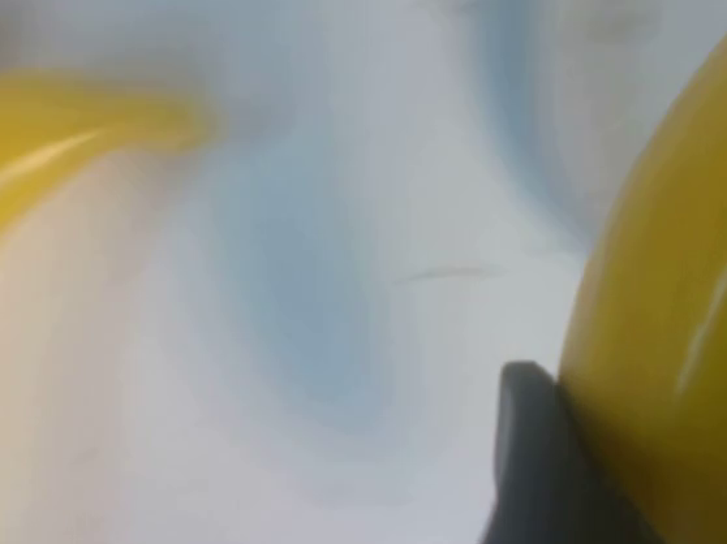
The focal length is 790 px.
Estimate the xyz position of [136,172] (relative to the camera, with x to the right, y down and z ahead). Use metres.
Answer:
(-0.062, -0.027, 0.218)

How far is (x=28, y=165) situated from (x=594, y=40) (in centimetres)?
15.5

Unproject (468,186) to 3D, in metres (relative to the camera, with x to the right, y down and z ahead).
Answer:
(0.028, -0.023, 0.214)

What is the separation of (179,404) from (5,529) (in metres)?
0.065

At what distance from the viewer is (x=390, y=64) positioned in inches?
8.31

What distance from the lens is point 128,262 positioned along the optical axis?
22.2 cm

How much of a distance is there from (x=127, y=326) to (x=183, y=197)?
0.131 feet

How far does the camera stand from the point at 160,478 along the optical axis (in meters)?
0.229

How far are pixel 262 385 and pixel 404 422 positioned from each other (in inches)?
1.63

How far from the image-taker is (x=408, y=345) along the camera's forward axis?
0.220 meters

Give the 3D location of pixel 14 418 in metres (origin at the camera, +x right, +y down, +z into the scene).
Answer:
(-0.099, 0.042, 0.229)

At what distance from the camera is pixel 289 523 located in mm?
229

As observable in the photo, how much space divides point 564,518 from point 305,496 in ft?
0.534

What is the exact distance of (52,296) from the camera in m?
0.224

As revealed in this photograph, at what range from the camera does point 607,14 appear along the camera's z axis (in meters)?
0.206

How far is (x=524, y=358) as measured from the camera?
21.9 cm

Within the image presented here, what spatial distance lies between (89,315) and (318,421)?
7.1cm

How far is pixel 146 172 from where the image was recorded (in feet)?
0.716
